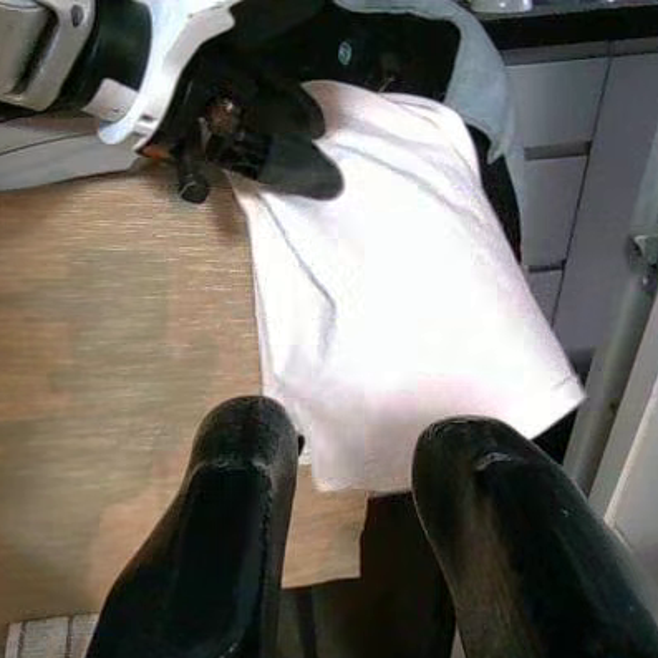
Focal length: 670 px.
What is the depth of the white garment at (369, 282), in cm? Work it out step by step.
Physical size ≈ 14.1 cm
Endpoints: (258, 332), (499, 225)
Apparent size = √((499 - 258)² + (332 - 225)²) = 264 px
Distance from the camera = focal length × physical size / apparent size = 670 × 14.1 / 264 = 35.8 cm
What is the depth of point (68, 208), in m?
0.330
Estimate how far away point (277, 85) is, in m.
0.286
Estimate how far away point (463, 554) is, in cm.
8.3
